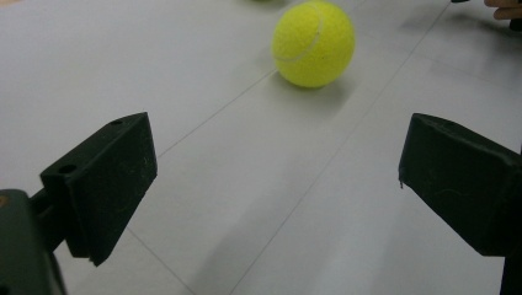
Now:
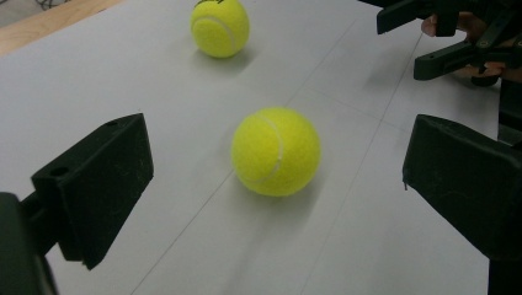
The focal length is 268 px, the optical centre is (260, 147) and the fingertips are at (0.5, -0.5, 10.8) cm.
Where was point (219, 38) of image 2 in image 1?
out of view
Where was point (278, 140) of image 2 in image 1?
[318, 16]
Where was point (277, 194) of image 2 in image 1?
[312, 84]
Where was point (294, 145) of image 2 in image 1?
[333, 22]
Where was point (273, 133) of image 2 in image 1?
[315, 11]
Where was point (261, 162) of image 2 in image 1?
[302, 35]
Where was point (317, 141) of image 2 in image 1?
[352, 28]
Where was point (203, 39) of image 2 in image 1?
out of view
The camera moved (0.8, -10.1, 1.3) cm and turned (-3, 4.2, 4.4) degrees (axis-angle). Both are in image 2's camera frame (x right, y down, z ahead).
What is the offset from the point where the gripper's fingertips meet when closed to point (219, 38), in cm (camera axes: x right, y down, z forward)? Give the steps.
In image 1: out of view, so can't triangulate
Estimated depth ≈ 28.0 cm
Right of the camera = (x - centre x) · depth / focal length = (219 - 260) · 28.0 / 268 = -4.3 cm
Down from the camera = (y - centre y) · depth / focal length = (38 - 147) · 28.0 / 268 = -11.4 cm
Offset = (right, down, depth) - fingertips = (-4.3, -11.4, 28.0) - (0.5, -0.5, 10.8) = (-4.8, -10.9, 17.2) cm
Is that point where the fingertips would close? no
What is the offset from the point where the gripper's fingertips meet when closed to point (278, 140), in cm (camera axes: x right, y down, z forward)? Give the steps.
In image 1: (318, 16)
Lens distortion: small
Without the rotation = (318, 16) rotated by (3, -4.2, -4.4) degrees = (288, -4)
Parallax in y = -4 - 140 = -144 px
Pixels from centre = -4 - 147 = -151 px
Depth = (focal length · move down - pixels from centre · move ahead) / parallax = (268 · (-10.1) - (-151) · 1.3) / (-144) = (-2706.8 - (-196.3)) / (-144) = -2510.5 / (-144) = 17.4 cm
Right of the camera = (x - centre x) · depth / focal length = (278 - 260) · 17.4 / 268 = 1.2 cm
Down from the camera = (y - centre y) · depth / focal length = (140 - 147) · 17.4 / 268 = -0.5 cm
Offset = (right, down, depth) - fingertips = (1.2, -0.5, 17.4) - (0.5, -0.5, 10.8) = (0.7, 0.0, 6.6) cm
Is that point where the fingertips would close? no
